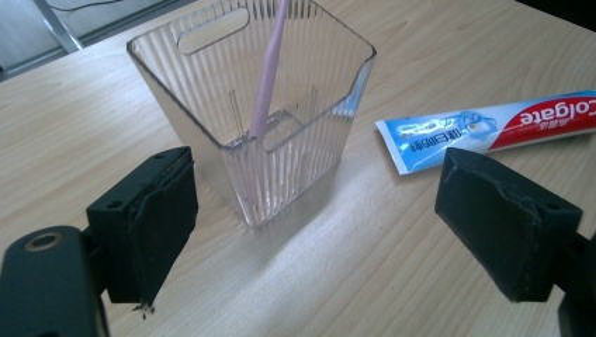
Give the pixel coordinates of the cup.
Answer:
(281,141)

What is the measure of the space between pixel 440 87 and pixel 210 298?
289mm

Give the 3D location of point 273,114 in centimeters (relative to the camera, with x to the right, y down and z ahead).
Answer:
(-2.3, -5.1, 28.7)

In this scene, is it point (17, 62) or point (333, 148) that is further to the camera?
point (17, 62)

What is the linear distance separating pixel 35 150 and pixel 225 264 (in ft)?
0.661

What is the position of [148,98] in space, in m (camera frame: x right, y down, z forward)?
(-0.147, -0.069, 0.299)

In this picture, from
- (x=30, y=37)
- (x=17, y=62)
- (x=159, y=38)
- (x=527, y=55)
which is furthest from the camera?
(x=30, y=37)

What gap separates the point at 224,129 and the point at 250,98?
0.111 feet

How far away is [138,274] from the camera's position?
66 mm

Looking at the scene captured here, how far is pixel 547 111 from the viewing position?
0.250 metres

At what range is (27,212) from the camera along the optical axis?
23.1cm

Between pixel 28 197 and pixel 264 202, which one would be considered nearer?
pixel 264 202

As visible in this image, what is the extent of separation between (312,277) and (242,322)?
2.09 inches

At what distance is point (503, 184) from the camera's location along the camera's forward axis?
0.071 meters

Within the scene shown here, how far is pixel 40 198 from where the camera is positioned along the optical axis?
237mm

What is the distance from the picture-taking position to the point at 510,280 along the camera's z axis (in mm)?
69

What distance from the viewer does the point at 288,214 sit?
0.234 m

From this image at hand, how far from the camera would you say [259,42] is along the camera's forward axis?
221 millimetres
